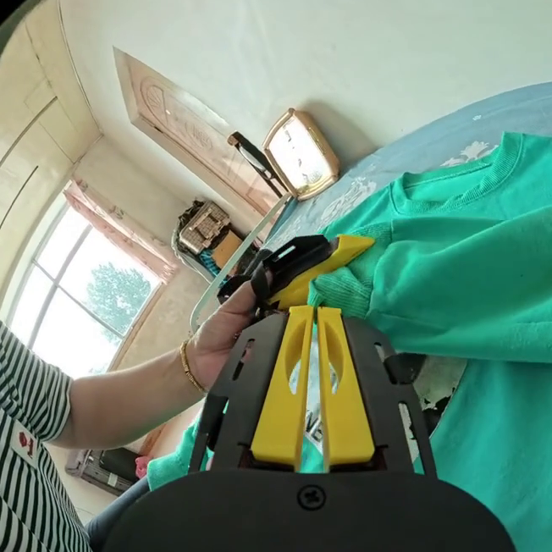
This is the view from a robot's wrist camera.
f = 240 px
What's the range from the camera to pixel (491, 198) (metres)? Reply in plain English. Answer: Looks like 0.25 metres.
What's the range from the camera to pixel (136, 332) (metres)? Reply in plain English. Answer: Looks like 3.84 metres.
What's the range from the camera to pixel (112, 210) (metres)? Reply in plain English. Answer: Looks like 3.67 metres.
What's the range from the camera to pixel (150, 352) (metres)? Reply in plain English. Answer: Looks like 3.86 metres.
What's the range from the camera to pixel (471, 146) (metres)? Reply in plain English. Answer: Looks like 0.38 metres.
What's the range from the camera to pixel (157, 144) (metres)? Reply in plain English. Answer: Looks like 2.60 metres.
